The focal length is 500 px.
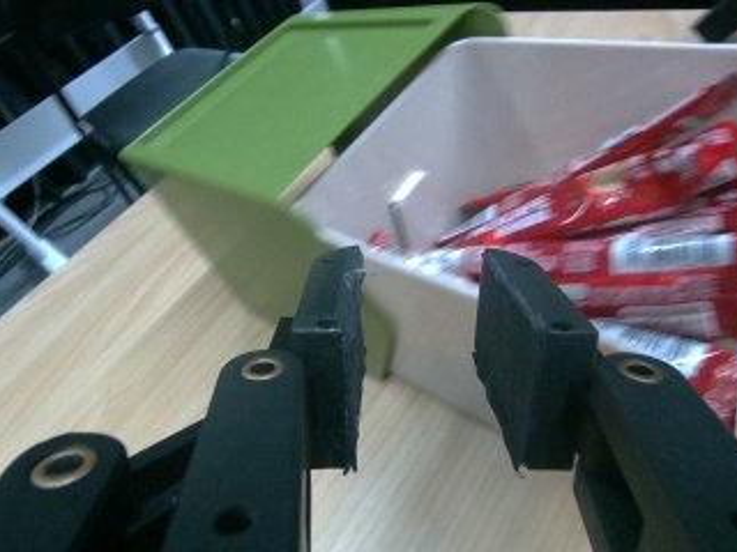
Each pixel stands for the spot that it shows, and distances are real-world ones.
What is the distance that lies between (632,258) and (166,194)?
21.0 centimetres

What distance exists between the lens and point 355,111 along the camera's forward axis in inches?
7.79

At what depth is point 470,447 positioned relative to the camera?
22.8 centimetres

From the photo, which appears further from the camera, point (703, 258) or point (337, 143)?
point (337, 143)

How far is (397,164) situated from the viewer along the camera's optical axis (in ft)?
0.762

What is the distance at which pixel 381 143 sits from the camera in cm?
21.9

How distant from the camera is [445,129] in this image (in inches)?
9.91

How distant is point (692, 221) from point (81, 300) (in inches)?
16.50

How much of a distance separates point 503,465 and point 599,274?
97mm

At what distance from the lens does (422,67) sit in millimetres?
229

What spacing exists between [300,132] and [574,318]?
16.0 cm

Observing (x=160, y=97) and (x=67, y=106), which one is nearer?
(x=67, y=106)

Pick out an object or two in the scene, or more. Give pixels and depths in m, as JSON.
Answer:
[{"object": "lid", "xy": [302, 93], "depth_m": 0.234}, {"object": "box", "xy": [429, 311], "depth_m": 0.170}, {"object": "packets", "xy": [648, 247], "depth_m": 0.166}]

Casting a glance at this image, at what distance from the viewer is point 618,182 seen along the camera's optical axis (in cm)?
19.0

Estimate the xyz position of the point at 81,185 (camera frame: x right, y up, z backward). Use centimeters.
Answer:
(-108.9, 34.6, -190.7)

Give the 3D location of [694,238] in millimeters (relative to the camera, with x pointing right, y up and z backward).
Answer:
(106, 12, -160)

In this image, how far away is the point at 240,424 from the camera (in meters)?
0.062
